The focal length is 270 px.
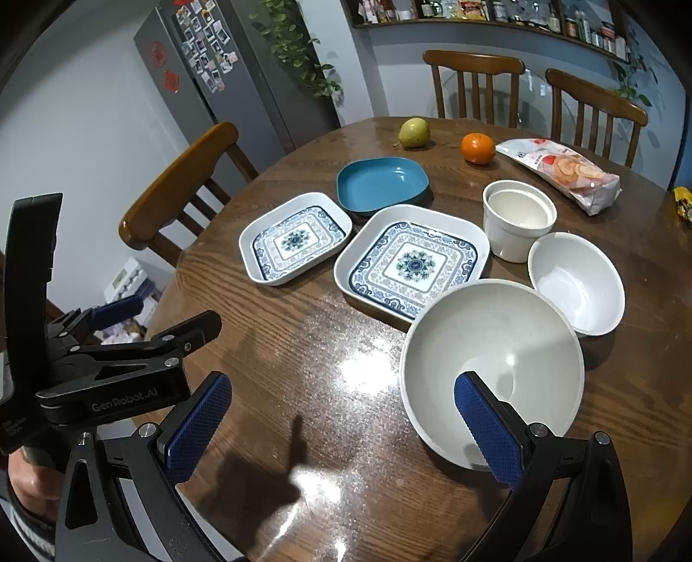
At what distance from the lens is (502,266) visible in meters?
0.257

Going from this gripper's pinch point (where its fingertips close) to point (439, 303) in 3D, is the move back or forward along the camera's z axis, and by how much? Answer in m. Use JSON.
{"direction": "forward", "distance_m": 0.063}

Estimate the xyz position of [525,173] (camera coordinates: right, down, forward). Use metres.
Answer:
(0.303, -0.205, 0.334)

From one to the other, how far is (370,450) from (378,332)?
112mm

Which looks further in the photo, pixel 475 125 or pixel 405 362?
pixel 475 125

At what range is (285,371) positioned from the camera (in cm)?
25.7

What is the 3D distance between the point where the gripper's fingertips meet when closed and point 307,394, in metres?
0.127

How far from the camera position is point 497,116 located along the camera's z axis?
93.6cm

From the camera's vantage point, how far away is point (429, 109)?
3.702ft

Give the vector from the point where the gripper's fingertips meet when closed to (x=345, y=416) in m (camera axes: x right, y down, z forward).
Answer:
(0.001, 0.068, 0.088)

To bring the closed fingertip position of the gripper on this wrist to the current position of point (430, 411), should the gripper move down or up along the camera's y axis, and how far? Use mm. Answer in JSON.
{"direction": "down", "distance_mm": 47}

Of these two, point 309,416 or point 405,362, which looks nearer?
point 405,362

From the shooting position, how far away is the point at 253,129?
1.073m

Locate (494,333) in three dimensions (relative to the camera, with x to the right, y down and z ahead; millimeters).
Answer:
(129, 31, 201)

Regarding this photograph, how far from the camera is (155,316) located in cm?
36.9

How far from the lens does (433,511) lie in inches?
5.92

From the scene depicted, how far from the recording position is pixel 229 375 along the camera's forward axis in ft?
0.882

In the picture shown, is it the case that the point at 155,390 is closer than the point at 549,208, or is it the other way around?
the point at 155,390

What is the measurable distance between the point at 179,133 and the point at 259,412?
6.283 feet

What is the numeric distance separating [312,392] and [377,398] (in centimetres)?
6.2

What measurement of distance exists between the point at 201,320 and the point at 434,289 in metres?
0.214

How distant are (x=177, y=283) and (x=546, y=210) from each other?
54.3 centimetres

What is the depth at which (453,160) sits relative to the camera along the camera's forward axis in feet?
1.288

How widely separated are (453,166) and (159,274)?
6.060 ft

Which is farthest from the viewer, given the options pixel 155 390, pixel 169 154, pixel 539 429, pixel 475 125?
pixel 169 154

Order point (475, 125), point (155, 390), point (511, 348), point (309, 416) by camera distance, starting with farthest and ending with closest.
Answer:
1. point (475, 125)
2. point (309, 416)
3. point (511, 348)
4. point (155, 390)

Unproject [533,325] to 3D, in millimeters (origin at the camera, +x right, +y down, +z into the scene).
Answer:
(155, 24, 178)
